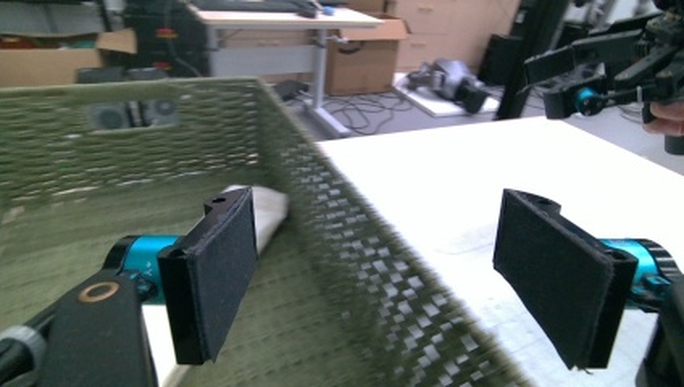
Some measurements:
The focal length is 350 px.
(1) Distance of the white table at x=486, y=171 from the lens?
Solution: 51 centimetres.
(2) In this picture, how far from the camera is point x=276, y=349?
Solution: 25 centimetres.
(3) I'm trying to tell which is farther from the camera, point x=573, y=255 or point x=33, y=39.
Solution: Point x=33, y=39.
